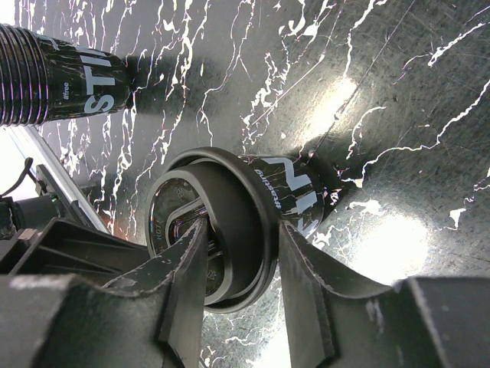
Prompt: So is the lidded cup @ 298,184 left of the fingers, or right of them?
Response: right

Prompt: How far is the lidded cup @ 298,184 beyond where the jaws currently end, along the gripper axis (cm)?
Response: roughly 3.8 cm

